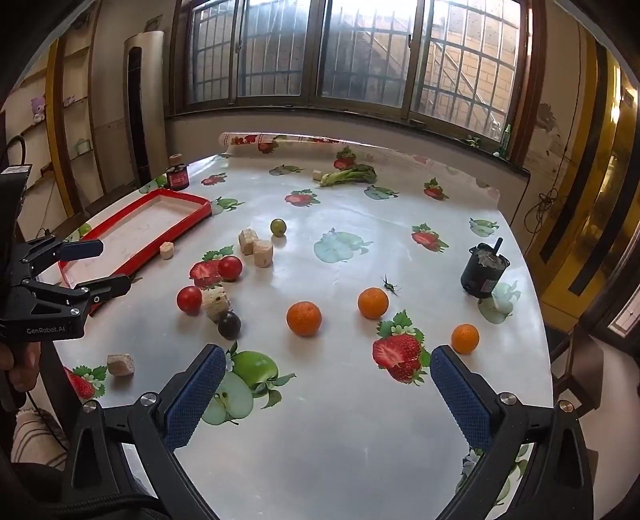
Prompt: Which is nearer in depth, the spot at (292, 171) or the black pot at (482, 272)?
A: the black pot at (482, 272)
B: the spot at (292, 171)
Response: A

Prompt: So how far is the black pot at (482, 272) from the spot at (398, 463)?
A: 684 mm
B: 269 mm
C: 429 mm
D: 169 mm
Response: B

Prompt: How far is the spot at (268, 479) to the spot at (377, 203)?
A: 515 mm
B: 844 mm
C: 314 mm
Response: A

Prompt: Which of the spot at (377, 203) or the spot at (398, 463) is the shorter distance from the camera?
A: the spot at (377, 203)
B: the spot at (398, 463)
Response: B

Prompt: depth from camera for the spot at (238, 311)
A: 169 mm
B: 272 mm
Response: B

Prompt: Looking at this photo, would you say the spot at (268, 479) is nearer to the camera than the spot at (487, 330)?
A: No
B: Yes
Response: B

Prompt: Range to the spot at (195, 394)?
A: 48 mm
B: 75 mm
Response: B

